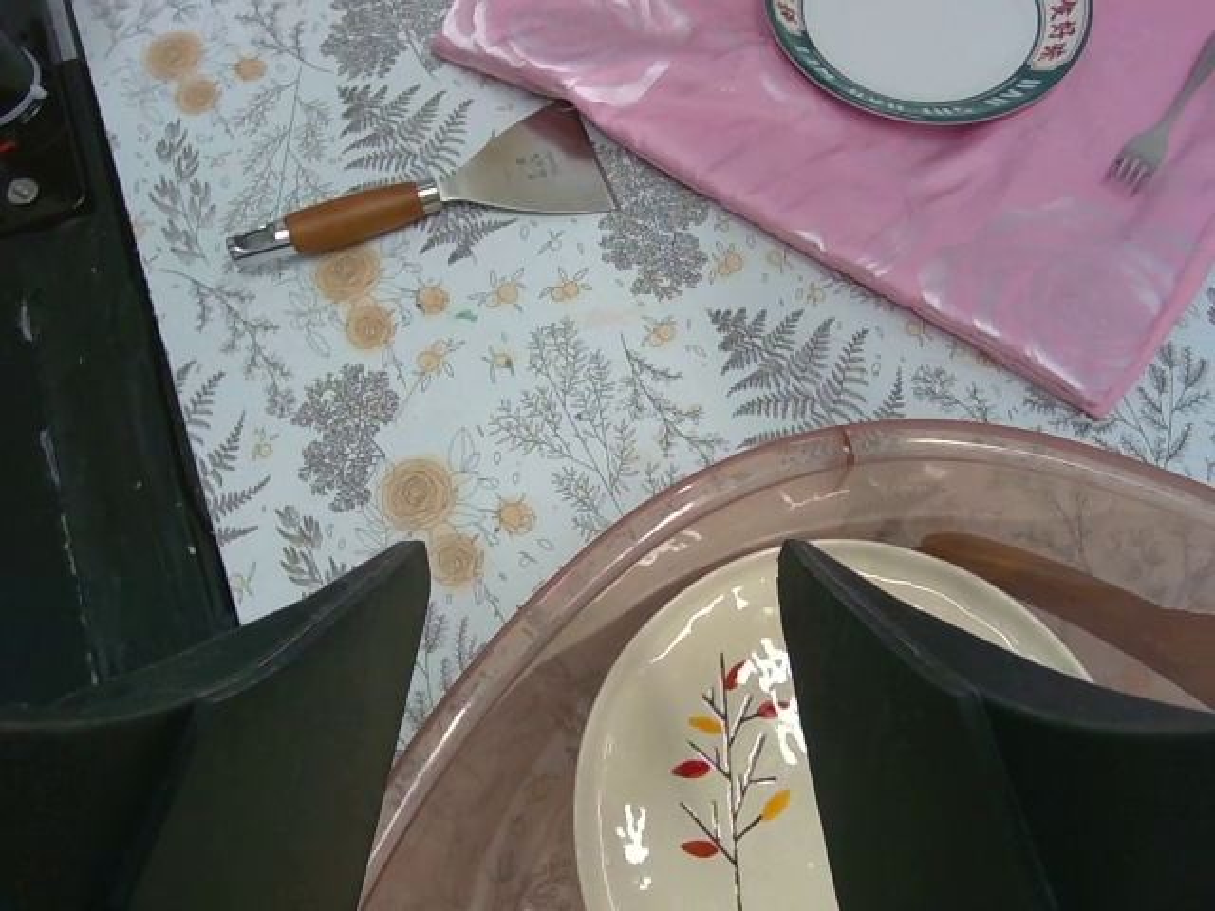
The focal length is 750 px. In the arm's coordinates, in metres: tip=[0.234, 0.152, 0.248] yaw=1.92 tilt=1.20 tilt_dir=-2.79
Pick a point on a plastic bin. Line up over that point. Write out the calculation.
Plastic bin: at (551, 598)
Going straight down, the gripper lands at: (613, 639)
Error right in the picture ~ -0.017 m
Error up in the picture ~ 0.003 m
Picture right, in the arm's axes = (cos(yaw), sin(yaw)) = (cos(1.92), sin(1.92)) = (-0.342, 0.940)
Picture up, in the arm's axes = (-sin(yaw), cos(yaw)) = (-0.940, -0.342)
Move = error right * picture right + error up * picture up = -0.017 * (-0.342, 0.940) + 0.003 * (-0.940, -0.342) = (0.003, -0.017) m
New position = tip + move = (0.234, 0.152) + (0.003, -0.017) = (0.237, 0.135) m
Distance to move = sqrt(0.003**2 + (-0.017)**2) = 0.017 m
Lined up before the move (within 0.02 m)? 0.017 < 0.02, so yes
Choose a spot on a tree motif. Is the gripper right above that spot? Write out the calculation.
Tree motif: at (722, 779)
Going straight down, the gripper lands at: (613, 639)
Error right in the picture ~ 0.041 m
Error up in the picture ~ -0.053 m
Picture right, in the arm's axes = (cos(yaw), sin(yaw)) = (cos(1.92), sin(1.92)) = (-0.342, 0.940)
Picture up, in the arm's axes = (-sin(yaw), cos(yaw)) = (-0.940, -0.342)
Move = error right * picture right + error up * picture up = 0.041 * (-0.342, 0.940) + (-0.053) * (-0.940, -0.342) = (0.036, 0.057) m
New position = tip + move = (0.234, 0.152) + (0.036, 0.057) = (0.270, 0.209) m
Distance to move = sqrt(0.036**2 + 0.057**2) = 0.067 m
Lined up (within 0.02 m)? 0.067 >= 0.02, so no
